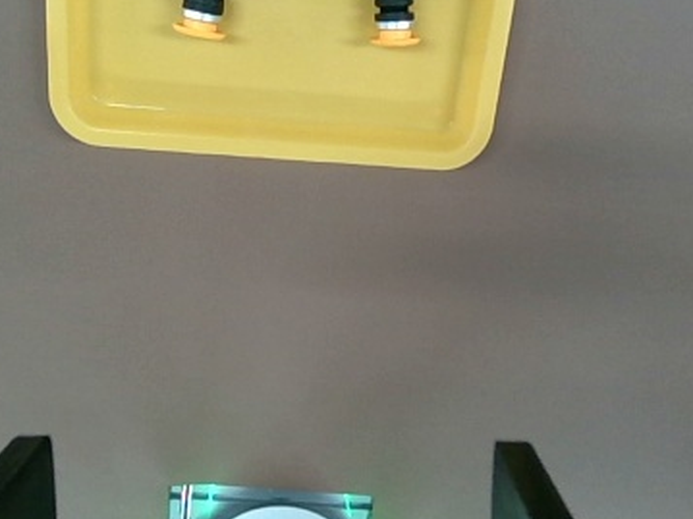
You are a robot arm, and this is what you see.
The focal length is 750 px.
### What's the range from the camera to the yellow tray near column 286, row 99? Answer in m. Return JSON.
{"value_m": 0.573}

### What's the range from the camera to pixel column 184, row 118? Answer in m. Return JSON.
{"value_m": 0.568}

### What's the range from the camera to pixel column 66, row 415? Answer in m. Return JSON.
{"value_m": 0.680}

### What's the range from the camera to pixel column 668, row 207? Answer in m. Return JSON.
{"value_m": 0.636}

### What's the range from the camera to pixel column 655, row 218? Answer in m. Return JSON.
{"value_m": 0.640}

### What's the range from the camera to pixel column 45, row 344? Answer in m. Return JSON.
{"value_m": 0.647}

